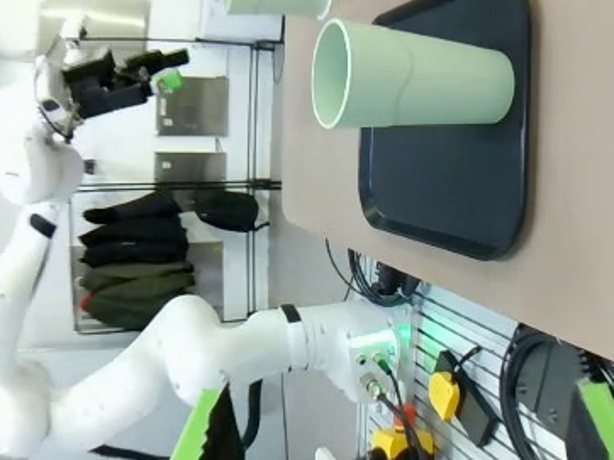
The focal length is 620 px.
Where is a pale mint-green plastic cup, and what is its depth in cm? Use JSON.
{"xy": [379, 77], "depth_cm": 45.1}
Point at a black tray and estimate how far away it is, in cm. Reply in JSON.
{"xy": [440, 185], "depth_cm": 63.8}
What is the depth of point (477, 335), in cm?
84.1
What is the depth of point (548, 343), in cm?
69.0
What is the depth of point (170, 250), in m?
3.950
